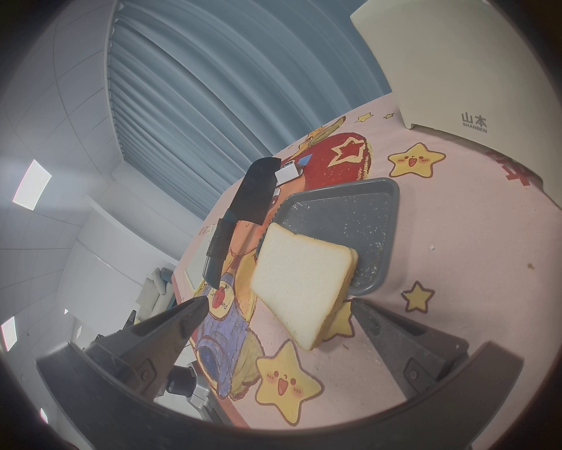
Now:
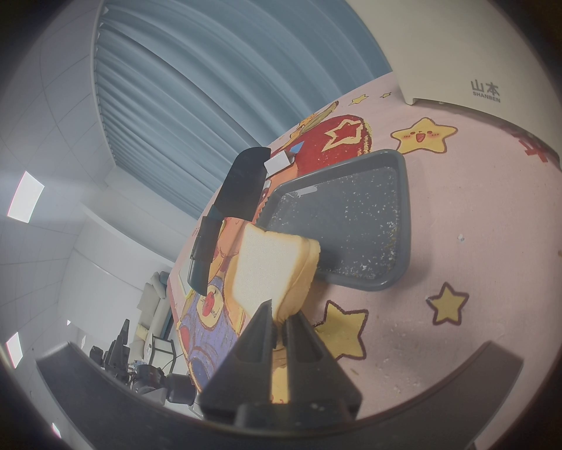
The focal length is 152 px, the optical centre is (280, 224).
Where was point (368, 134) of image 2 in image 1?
[368, 155]
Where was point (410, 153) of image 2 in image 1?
[401, 176]
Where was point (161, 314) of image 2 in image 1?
[159, 309]
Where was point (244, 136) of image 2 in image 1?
[253, 141]
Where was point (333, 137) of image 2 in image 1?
[338, 154]
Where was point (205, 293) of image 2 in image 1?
[217, 287]
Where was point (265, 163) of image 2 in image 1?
[276, 173]
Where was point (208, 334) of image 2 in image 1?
[218, 324]
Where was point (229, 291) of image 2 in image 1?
[241, 286]
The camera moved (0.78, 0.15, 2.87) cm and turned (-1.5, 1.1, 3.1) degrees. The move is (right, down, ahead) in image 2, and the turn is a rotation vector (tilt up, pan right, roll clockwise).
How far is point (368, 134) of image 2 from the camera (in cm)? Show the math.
In image 1: (368, 155)
Lens distortion: too large to triangulate
Estimated depth ~ 14.8 cm
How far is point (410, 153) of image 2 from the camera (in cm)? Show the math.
In image 1: (401, 176)
Lens distortion: too large to triangulate
Estimated depth ~ 9.6 cm
